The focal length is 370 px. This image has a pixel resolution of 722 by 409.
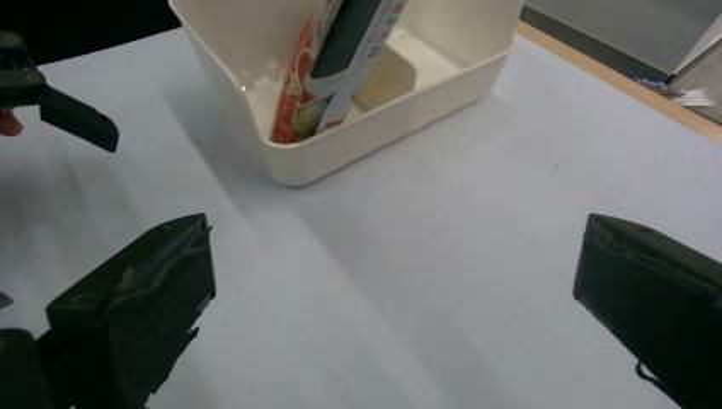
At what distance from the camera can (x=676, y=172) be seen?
284 millimetres

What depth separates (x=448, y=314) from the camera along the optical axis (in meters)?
0.216

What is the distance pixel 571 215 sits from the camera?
0.258 m

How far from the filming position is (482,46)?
1.075 ft

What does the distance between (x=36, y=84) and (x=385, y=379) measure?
239mm

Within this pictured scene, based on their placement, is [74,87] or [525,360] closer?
[525,360]

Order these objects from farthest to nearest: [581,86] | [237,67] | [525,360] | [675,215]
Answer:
[581,86] → [237,67] → [675,215] → [525,360]

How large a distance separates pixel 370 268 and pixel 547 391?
116 mm

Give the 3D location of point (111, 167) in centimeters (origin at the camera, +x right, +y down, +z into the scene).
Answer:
(-18.5, -2.7, 27.3)

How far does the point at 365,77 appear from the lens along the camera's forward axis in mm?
198

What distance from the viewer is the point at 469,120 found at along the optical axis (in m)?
0.312

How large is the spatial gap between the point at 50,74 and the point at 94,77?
42 millimetres

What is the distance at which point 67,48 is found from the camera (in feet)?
3.463

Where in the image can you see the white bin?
(475, 65)

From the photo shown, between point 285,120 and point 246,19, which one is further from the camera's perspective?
point 246,19

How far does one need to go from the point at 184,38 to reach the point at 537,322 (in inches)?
15.97

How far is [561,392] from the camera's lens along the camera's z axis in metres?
0.193

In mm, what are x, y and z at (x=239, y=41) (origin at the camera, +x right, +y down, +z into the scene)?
(-98, -131, 298)

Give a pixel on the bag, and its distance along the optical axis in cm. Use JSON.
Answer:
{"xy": [336, 51], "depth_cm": 17.2}
